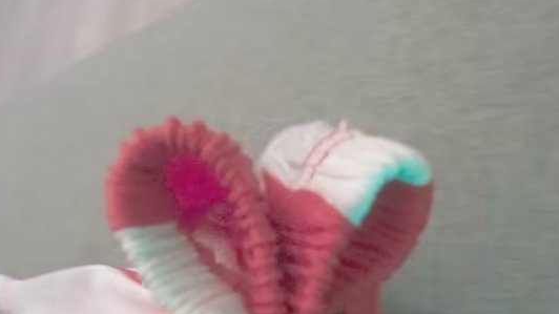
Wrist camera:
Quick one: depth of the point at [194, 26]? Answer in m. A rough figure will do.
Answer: 0.37 m
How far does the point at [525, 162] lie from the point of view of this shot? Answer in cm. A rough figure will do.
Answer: 18 cm
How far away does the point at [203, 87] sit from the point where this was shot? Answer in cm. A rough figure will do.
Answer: 32 cm
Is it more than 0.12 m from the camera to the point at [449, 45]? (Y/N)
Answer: Y
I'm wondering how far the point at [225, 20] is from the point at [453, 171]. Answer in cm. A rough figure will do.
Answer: 20 cm
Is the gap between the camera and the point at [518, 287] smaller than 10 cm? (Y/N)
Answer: N
